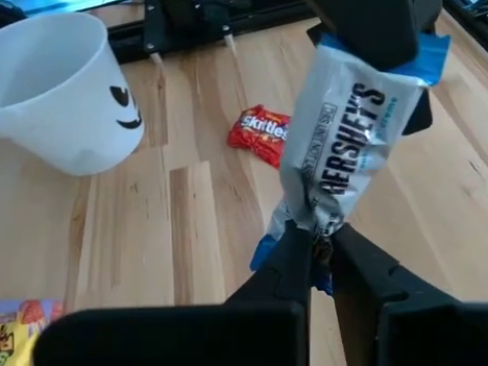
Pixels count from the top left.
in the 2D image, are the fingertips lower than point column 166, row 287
Nope
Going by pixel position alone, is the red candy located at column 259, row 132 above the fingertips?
Yep
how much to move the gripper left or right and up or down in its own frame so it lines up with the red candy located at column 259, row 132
4.9 cm left, 2.6 cm down
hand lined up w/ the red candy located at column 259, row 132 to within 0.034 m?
Nope
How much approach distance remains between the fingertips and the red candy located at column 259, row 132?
~26.2 cm
